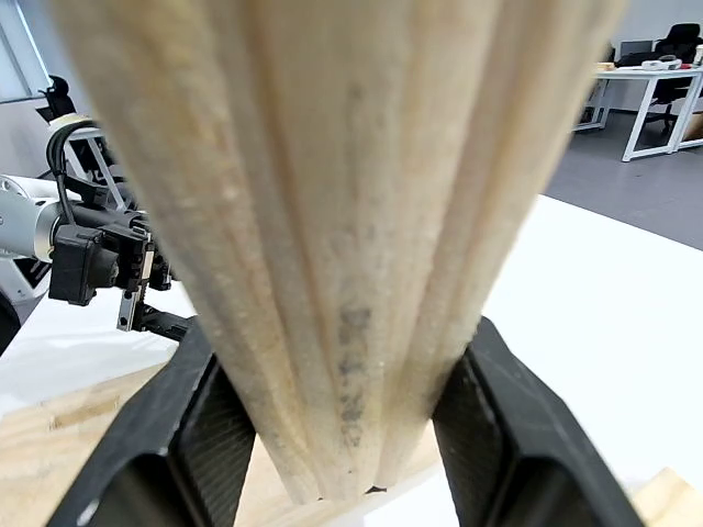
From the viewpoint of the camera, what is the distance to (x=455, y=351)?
0.061 metres

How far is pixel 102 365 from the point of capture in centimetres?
29.0

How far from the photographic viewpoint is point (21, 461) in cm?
21.3

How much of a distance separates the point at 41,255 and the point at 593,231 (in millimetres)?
546

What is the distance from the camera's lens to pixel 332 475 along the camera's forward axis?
0.089 meters

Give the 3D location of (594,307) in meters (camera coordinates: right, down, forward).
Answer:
(0.220, 0.020, 0.296)

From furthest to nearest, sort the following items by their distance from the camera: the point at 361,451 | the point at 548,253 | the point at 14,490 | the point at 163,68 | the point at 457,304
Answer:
1. the point at 548,253
2. the point at 14,490
3. the point at 361,451
4. the point at 457,304
5. the point at 163,68

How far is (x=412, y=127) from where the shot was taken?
1.39 inches

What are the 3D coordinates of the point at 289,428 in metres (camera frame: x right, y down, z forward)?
(-0.012, 0.030, 0.070)

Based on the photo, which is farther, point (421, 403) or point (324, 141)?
point (421, 403)

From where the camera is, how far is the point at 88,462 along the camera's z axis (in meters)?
0.050

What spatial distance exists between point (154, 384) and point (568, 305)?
1.106 feet

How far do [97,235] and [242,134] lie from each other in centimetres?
20.4

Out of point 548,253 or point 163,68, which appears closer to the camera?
point 163,68

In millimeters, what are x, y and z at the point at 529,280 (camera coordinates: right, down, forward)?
(186, -5, 338)

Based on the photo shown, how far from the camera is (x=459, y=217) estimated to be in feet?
0.144

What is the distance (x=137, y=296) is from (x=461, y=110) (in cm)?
24.9

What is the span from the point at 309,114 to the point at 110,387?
0.309 meters

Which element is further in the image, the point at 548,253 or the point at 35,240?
the point at 548,253

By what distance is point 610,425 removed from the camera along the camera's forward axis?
0.675ft

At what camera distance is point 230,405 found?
0.064 metres

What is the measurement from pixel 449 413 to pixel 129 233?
0.228 metres

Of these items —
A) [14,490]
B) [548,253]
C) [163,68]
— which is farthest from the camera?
[548,253]
